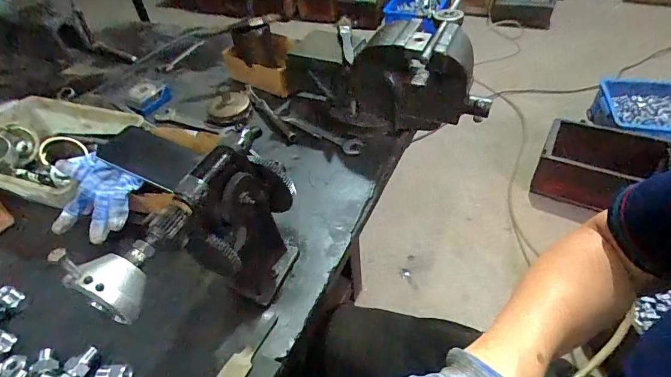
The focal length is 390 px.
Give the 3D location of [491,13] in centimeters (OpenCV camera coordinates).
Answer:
(91.4, -102.3, 225.3)

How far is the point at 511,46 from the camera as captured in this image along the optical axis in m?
2.004

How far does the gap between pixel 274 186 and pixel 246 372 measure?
18.5 cm

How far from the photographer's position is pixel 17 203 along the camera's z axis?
57.6 cm

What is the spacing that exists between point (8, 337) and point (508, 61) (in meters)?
2.225

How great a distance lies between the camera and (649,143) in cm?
131.3

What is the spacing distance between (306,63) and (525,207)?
1.017 m

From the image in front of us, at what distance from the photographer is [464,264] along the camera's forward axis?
1.139m

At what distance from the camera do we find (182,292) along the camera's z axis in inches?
17.15

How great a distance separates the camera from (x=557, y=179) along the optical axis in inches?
49.35

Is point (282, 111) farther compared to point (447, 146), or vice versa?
point (447, 146)

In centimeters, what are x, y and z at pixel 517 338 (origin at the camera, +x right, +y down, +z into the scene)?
(13.0, 10.7, 27.5)

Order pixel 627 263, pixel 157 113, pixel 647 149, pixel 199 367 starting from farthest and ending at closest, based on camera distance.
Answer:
pixel 647 149
pixel 157 113
pixel 199 367
pixel 627 263

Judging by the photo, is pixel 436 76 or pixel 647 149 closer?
pixel 436 76

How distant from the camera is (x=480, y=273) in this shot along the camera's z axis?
3.661 ft

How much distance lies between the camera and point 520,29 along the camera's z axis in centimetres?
207.6

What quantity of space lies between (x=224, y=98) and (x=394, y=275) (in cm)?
71.8

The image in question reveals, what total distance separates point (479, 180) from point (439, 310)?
70.1 centimetres

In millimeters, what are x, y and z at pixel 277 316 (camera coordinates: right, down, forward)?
(-64, 141, 423)

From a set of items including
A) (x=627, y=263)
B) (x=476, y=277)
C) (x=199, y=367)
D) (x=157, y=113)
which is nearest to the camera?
(x=627, y=263)

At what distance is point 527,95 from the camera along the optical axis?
5.794 ft

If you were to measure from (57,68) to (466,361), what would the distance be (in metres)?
0.979

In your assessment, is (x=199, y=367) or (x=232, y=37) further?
(x=232, y=37)
